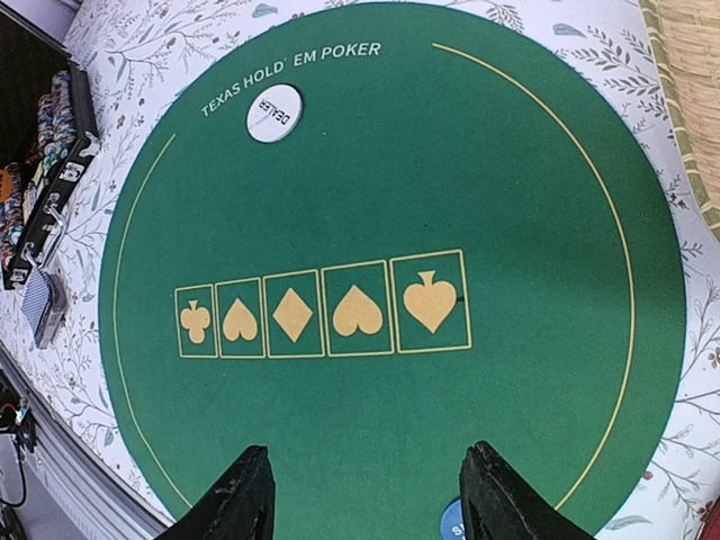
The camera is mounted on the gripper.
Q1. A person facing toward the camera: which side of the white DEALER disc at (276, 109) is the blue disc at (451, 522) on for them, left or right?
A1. Left.

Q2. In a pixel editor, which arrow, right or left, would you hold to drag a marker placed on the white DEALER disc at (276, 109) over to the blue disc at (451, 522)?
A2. Right.

